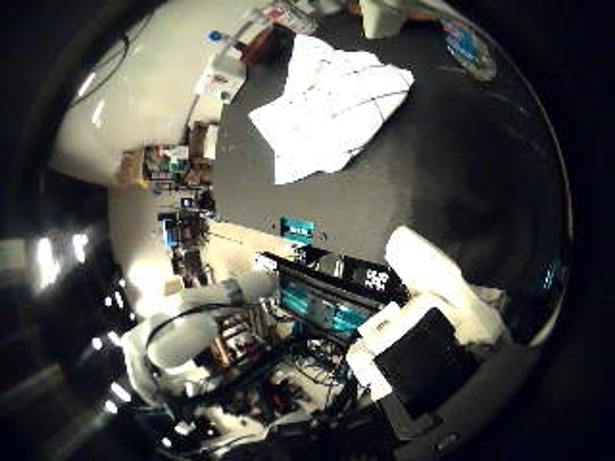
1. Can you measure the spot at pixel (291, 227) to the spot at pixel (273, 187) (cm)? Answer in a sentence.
The real-world distance between the spot at pixel (291, 227) and the spot at pixel (273, 187) is approximately 10.4 cm.
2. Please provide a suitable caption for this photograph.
A fisheye view shows a pale cloth on a dark surface beside robotic equipment.
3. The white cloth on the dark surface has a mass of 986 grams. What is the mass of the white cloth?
986 grams
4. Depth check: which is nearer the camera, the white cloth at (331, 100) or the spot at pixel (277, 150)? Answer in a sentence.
For the white cloth at (331, 100) versus the spot at pixel (277, 150), closer to the camera is the white cloth at (331, 100).
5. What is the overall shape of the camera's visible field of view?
Roughly circular
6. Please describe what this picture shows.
The picture is a wide-angle fisheye view of a dark grey surface with a crumpled white cloth on it, with white and black mechanical equipment, cables and a cluttered room around it.
